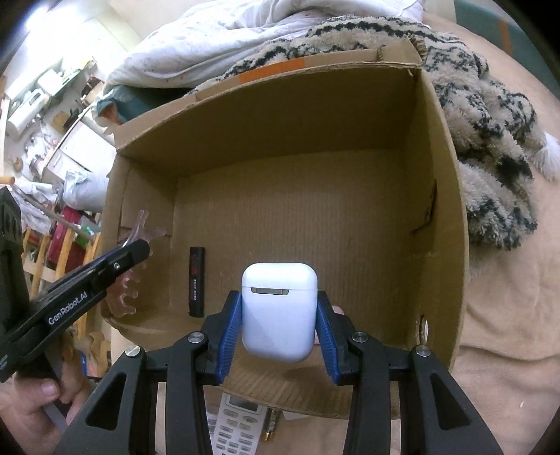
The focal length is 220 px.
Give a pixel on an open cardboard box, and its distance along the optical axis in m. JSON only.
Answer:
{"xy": [445, 196], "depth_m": 0.079}

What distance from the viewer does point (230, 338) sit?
0.09 m

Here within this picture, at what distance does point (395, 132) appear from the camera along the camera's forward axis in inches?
5.39

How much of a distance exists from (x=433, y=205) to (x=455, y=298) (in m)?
0.06

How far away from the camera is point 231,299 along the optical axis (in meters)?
0.11

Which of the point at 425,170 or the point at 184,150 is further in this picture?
the point at 184,150

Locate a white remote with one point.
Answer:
(238, 431)

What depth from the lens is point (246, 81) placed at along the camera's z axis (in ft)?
0.80

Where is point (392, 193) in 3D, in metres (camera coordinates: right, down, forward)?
(0.098, -0.043, 0.164)

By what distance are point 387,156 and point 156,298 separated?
0.30 m

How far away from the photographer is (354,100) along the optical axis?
11.3 cm

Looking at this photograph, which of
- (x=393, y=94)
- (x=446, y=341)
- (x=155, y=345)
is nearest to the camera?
(x=446, y=341)

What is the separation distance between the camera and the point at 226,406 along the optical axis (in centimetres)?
15.2

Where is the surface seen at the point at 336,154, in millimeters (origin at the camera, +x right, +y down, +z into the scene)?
(54, -83, 185)

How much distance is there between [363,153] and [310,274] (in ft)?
0.45

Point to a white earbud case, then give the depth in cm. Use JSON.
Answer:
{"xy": [279, 312], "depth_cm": 10.2}

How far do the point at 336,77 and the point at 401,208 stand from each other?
0.12 m

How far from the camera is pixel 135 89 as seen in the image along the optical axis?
0.34 meters

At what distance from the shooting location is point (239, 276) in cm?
21.0

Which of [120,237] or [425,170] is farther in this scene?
[120,237]

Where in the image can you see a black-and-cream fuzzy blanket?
(490,133)
